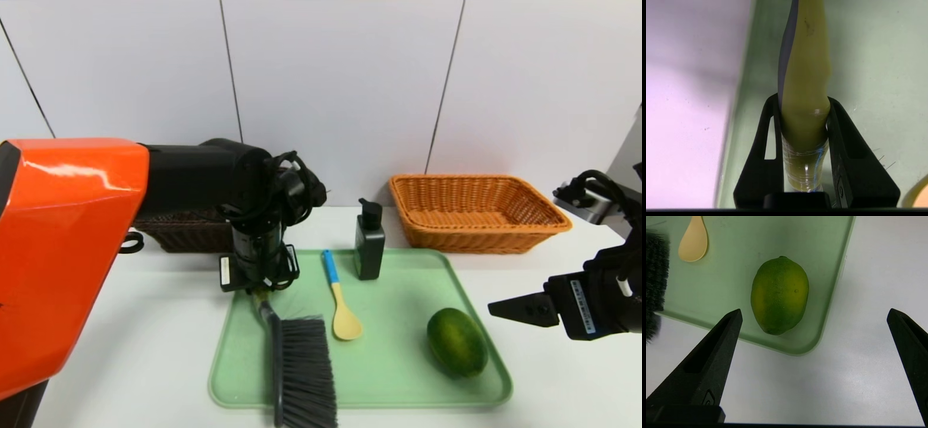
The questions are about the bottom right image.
The real width of the lime @ (x=780, y=294) is roughly 5.8 centimeters.
From the viewpoint of this photo, the lime @ (x=780, y=294) is 18.5 centimeters away.
The longest side of the lime @ (x=780, y=294) is approximately 8.2 centimeters.
